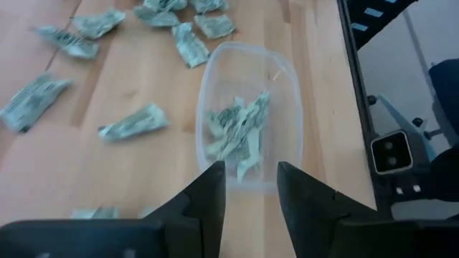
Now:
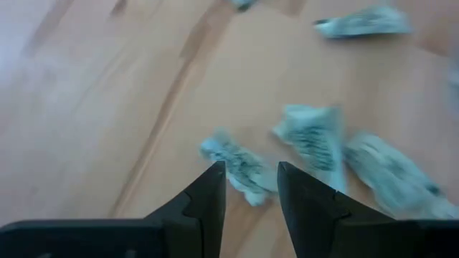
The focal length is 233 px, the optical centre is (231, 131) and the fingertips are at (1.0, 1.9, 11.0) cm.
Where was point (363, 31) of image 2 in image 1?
[132, 133]
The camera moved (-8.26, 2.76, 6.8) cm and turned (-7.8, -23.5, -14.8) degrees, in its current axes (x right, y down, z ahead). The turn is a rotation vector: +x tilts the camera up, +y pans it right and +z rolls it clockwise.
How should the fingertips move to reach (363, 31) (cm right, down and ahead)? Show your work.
Match in image 1: (132, 133)
Lens distortion: small
Corrected for the turn = (132, 133) rotated by (7.8, 23.5, 14.8) degrees = (238, 90)
Parallax in x = 238 - 363 = -125 px
Pixels from centre = 238 - 231 = 7 px
Depth = (focal length · move right - pixels from centre · move ahead) / parallax = (233 · (-8.26) - 7 · 6.8) / (-125) = (-1924.58 - 47.6) / (-125) = -1972.18 / (-125) = 15.8 cm
Right of the camera = (x - centre x) · depth / focal length = (363 - 231) · 15.8 / 233 = 9.0 cm
Down from the camera = (y - centre y) · depth / focal length = (31 - 131) · 15.8 / 233 = -6.8 cm
Offset = (right, down, depth) - fingertips = (9.0, -6.8, 15.8) - (1.0, 1.9, 11.0) = (8.0, -8.7, 4.8) cm
Between the fingers? no
